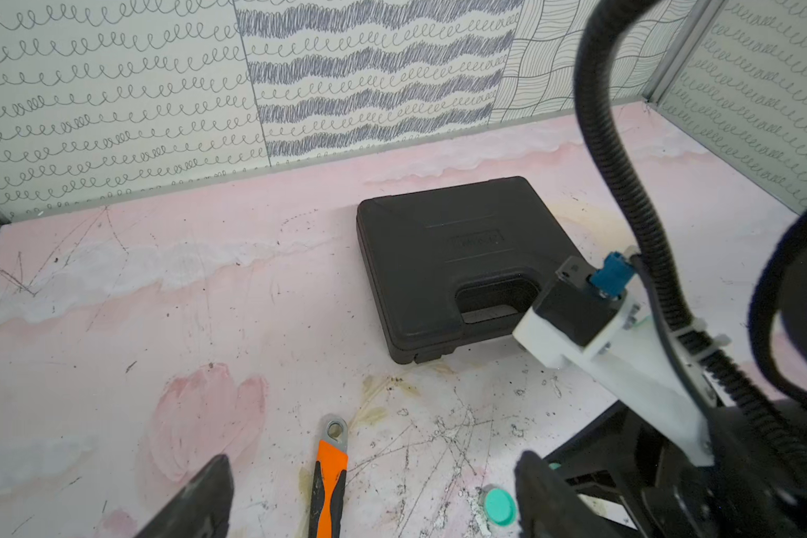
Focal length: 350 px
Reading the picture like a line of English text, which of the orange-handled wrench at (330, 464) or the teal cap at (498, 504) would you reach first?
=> the orange-handled wrench
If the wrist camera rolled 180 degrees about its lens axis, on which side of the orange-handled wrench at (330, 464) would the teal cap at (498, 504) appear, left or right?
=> left
